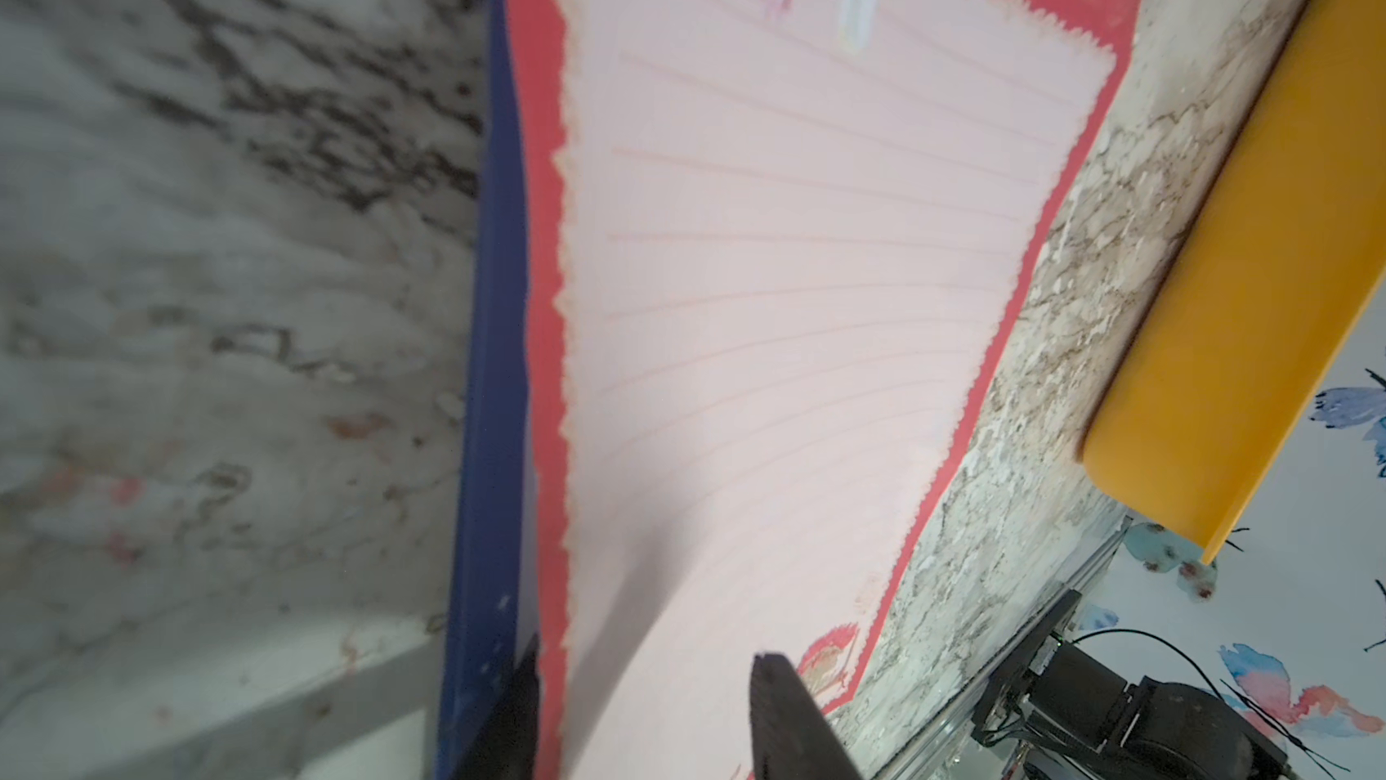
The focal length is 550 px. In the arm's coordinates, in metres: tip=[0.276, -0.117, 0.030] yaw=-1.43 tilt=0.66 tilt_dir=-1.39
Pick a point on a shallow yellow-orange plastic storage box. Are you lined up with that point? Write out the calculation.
Shallow yellow-orange plastic storage box: pixel (1164, 441)
Spot straight below the gripper: (613, 628)
Gap right in the image ≈ 0.326 m
Gap up in the image ≈ -0.074 m, after correcting for the viewing angle (in raw pixels, the point is above the landing spot)
Image right, in the arm's axes = (cos(yaw), sin(yaw)) = (cos(-1.43), sin(-1.43)) = (0.140, -0.990)
Image up, in the arm's axes = (-sin(yaw), cos(yaw)) = (0.990, 0.140)
Move = gap right · image right + gap up · image up = 0.326 · (0.140, -0.990) + (-0.074) · (0.990, 0.140) = (-0.028, -0.333) m
Target = tip + move = (0.276, -0.117) + (-0.028, -0.333) = (0.248, -0.450) m
Distance to move = √((-0.028)² + (-0.333)²) = 0.334 m
Lined up (within 0.02 m)? 0.334 ≥ 0.02, so no
